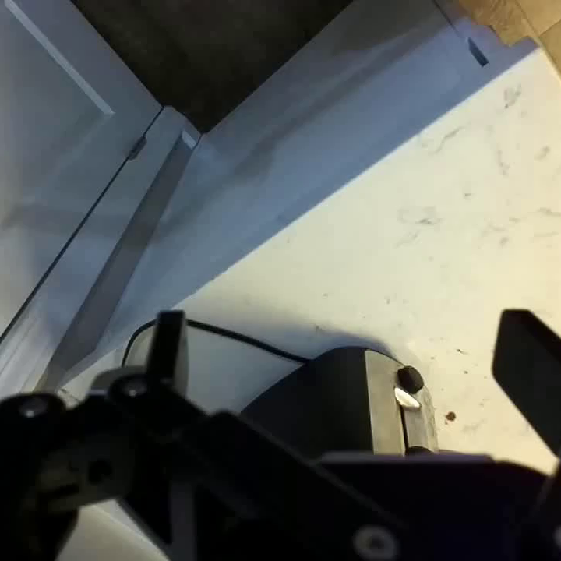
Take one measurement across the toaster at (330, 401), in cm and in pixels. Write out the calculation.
Actual size ≈ 20.2 cm
Edges: (248, 405), (430, 398)
Size in pixels = √((430 − 248)² + (405 − 398)²) = 182 px
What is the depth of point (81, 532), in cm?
67.2
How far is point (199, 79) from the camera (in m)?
1.42
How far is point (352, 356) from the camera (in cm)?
59.2
